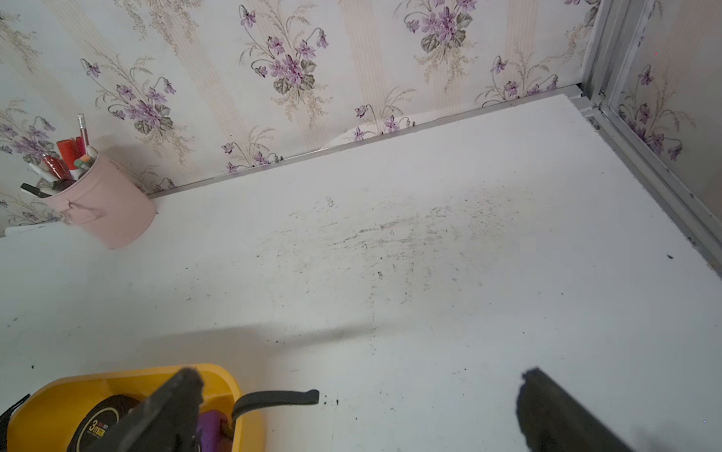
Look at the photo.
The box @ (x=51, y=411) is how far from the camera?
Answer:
It's roughly 33.4 centimeters from the lens.
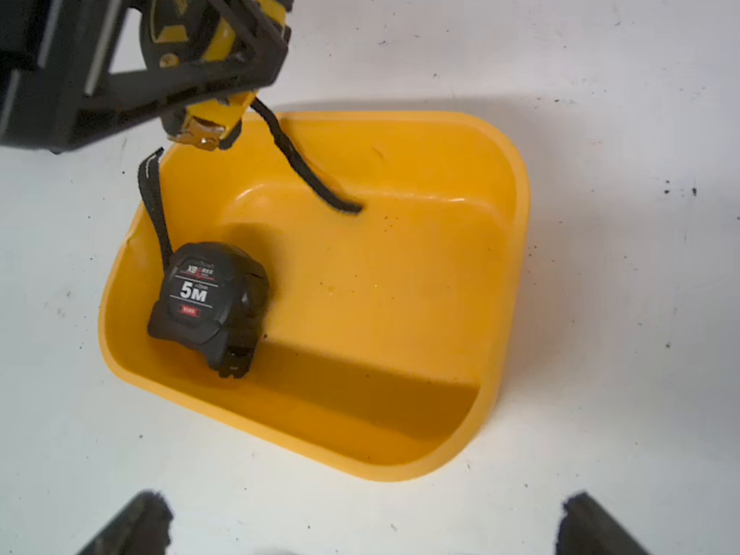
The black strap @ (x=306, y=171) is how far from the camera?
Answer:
It's roughly 31.3 centimeters from the lens.
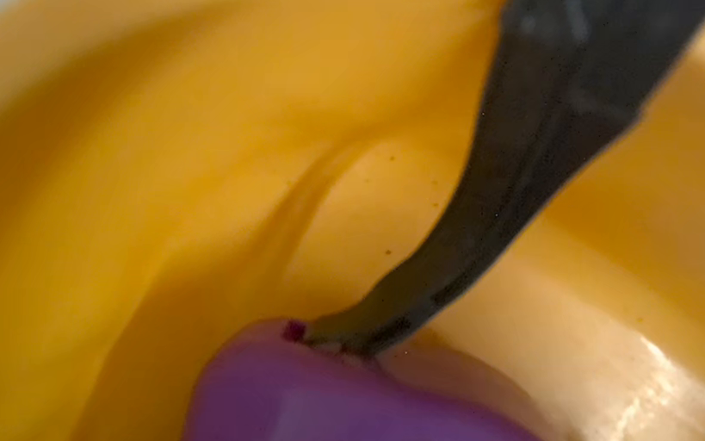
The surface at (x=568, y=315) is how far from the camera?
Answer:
It's roughly 10.5 centimeters from the lens.
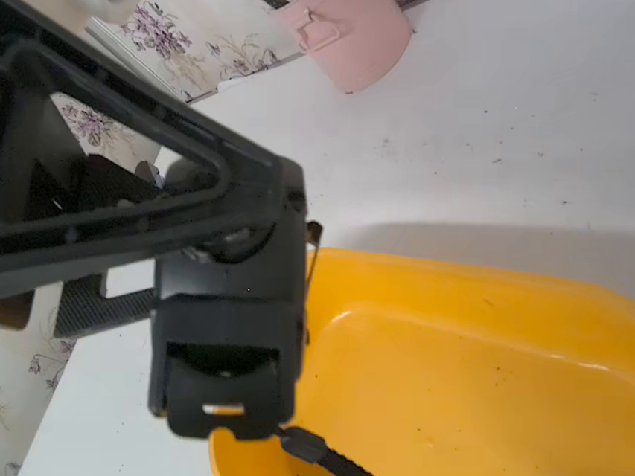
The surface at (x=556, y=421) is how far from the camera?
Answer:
It's roughly 28.4 centimeters from the lens.
